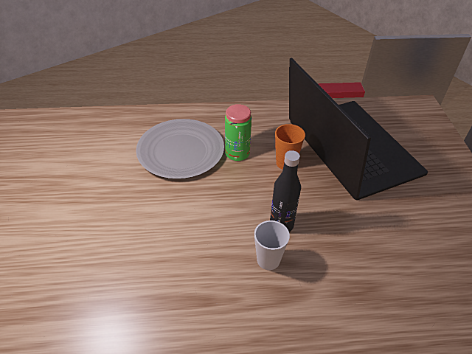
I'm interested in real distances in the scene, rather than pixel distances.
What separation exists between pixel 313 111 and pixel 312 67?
2.238m

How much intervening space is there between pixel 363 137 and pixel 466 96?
98.94 inches

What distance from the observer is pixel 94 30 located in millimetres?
3211

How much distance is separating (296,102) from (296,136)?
119 millimetres

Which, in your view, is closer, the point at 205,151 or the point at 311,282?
the point at 311,282

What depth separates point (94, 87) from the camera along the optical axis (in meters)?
3.007

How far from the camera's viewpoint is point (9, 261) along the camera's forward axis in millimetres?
953

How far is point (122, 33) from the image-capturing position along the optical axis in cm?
336.2

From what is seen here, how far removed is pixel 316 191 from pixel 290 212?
0.588 ft

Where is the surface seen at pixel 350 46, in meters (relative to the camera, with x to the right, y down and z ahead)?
(0.936, -1.063, 3.451)

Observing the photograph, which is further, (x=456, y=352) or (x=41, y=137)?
(x=41, y=137)

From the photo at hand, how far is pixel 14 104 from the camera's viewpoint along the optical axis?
285.8cm

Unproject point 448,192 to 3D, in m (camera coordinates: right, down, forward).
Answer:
(0.560, 0.042, 1.116)

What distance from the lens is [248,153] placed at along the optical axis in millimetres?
1186

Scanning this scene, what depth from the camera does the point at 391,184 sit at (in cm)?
111.9

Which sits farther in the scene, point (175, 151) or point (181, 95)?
point (181, 95)

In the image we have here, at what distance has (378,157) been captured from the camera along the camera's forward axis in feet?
3.897
